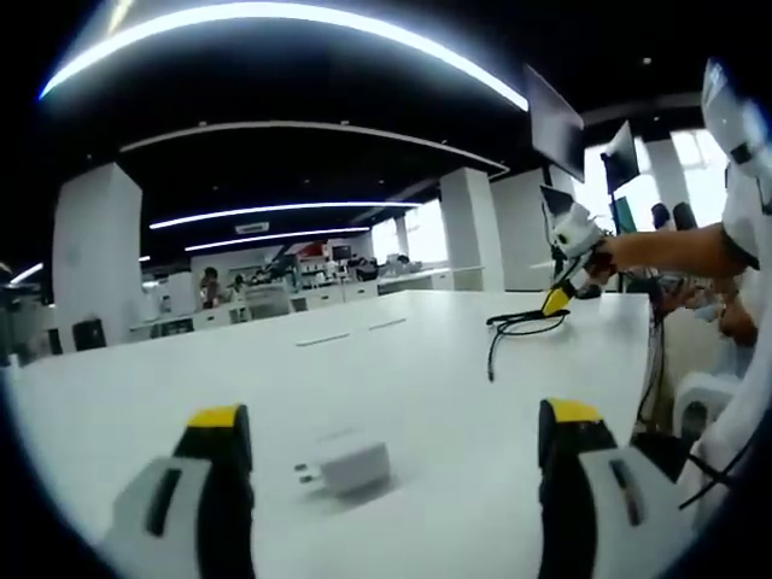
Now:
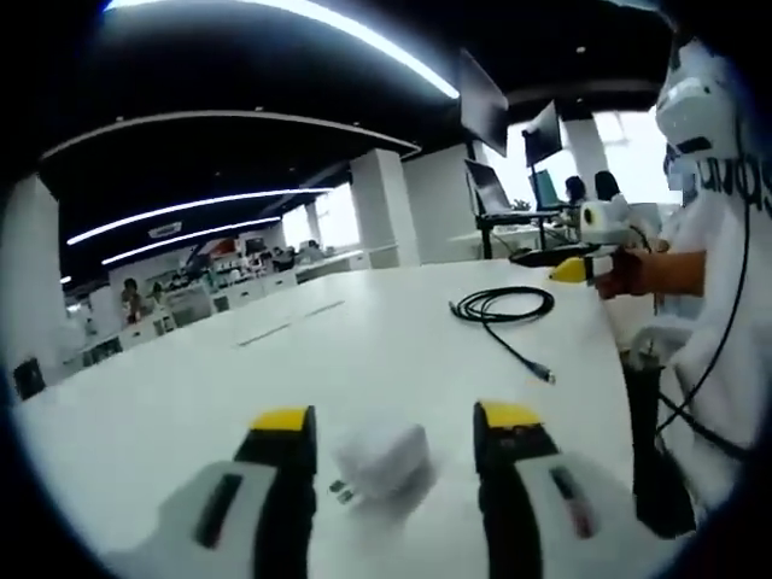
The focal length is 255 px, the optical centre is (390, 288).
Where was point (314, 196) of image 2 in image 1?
[403, 210]
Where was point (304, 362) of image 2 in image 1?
[344, 371]
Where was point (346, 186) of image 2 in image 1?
[436, 203]
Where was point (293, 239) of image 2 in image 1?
[380, 251]
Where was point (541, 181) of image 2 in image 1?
[620, 209]
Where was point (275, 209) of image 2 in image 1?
[364, 219]
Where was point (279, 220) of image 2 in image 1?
[368, 230]
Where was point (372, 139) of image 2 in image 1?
[459, 157]
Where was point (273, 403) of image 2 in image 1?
[302, 399]
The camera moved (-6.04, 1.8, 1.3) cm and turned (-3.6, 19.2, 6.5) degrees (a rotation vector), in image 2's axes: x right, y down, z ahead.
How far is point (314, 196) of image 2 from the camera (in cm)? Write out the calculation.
Same point in image 1: (403, 210)
Lens distortion: too large to triangulate
Depth: about 588.0 cm
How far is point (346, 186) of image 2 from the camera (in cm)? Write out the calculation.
Same point in image 1: (436, 203)
Lens distortion: small
With the camera's turn undone = (436, 203) rotated by (3.6, -19.2, -6.5) degrees = (339, 185)
Shift in x = 339 - 346 = -7 px, too small to triangulate
Depth: about 560.9 cm
